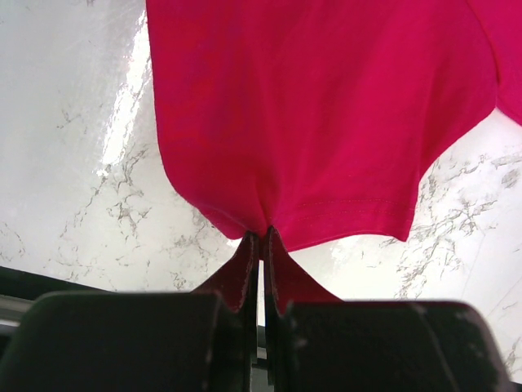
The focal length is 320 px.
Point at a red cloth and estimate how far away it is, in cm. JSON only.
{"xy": [307, 112], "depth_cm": 16.6}
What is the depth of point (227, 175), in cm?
15.8
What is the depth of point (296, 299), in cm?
7.4
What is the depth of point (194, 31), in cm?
14.0
